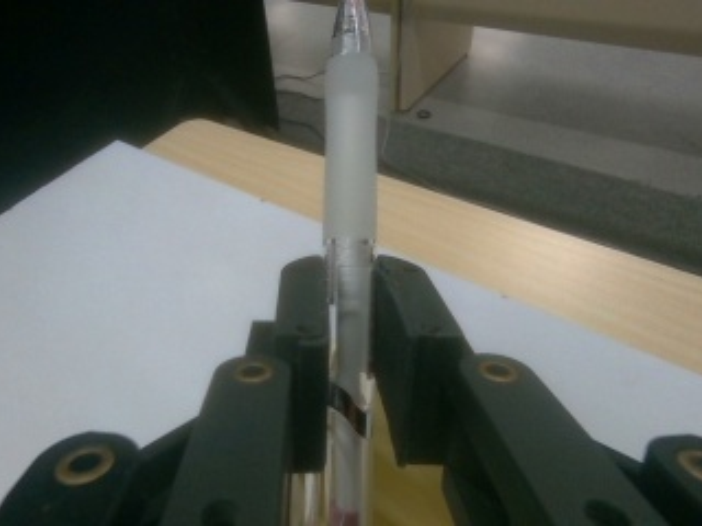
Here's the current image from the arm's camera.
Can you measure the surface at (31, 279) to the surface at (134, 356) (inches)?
I'd say 4.9 in.
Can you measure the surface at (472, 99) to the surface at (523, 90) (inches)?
I'd say 7.9 in.
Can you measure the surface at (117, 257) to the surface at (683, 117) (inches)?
I'd say 76.7 in.
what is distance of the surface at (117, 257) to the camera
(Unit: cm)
35.0 cm.
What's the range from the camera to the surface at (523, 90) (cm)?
About 189.0 cm.
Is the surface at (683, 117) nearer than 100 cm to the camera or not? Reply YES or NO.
NO
